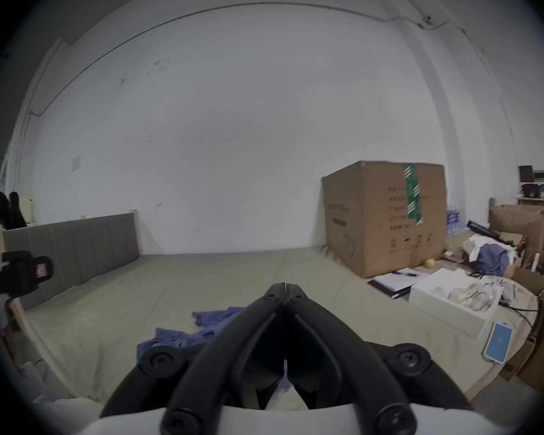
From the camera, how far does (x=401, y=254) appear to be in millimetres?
659

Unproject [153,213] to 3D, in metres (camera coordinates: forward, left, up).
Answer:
(1.279, 0.976, 0.025)

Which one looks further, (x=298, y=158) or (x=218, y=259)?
(x=298, y=158)

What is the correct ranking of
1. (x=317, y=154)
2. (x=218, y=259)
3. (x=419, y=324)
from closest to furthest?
(x=419, y=324)
(x=218, y=259)
(x=317, y=154)

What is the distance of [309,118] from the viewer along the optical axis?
47.88 inches

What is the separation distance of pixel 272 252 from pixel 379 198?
780 millimetres

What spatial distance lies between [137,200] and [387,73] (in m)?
2.67

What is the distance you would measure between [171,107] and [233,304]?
5.091 ft

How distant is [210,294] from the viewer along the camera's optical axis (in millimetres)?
658

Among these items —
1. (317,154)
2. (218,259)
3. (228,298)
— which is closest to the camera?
(228,298)

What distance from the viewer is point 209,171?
4.104 feet

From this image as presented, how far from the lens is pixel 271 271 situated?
2.898ft

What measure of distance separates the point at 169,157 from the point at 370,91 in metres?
1.83

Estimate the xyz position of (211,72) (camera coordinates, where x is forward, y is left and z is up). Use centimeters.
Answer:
(116.5, 54.6, 124.0)

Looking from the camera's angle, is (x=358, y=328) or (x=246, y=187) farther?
(x=246, y=187)

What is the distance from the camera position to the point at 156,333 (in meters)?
0.38

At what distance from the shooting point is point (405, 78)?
114.6 cm

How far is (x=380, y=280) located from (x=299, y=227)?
746 millimetres

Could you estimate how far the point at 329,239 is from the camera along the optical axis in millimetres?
1179

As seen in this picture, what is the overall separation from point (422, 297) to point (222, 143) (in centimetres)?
143.0

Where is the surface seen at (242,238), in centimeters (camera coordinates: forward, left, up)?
(129.8, 21.9, -15.5)

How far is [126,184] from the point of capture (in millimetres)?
1251

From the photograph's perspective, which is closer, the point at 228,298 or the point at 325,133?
the point at 228,298
